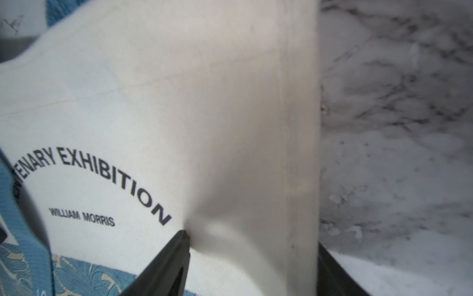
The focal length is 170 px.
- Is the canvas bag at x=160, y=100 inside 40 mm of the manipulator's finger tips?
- No
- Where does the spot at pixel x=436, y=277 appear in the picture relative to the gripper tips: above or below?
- Below
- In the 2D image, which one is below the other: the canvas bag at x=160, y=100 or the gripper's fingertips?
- The gripper's fingertips
